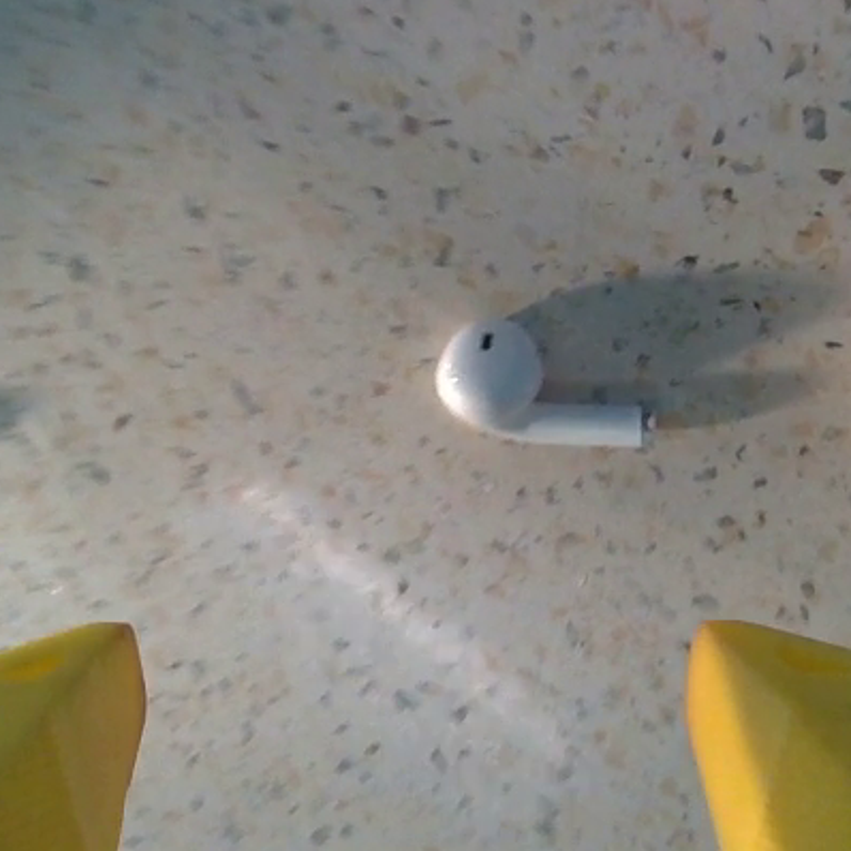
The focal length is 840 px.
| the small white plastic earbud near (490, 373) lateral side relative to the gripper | right |
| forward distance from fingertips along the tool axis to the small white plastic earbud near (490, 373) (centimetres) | 4.1 |
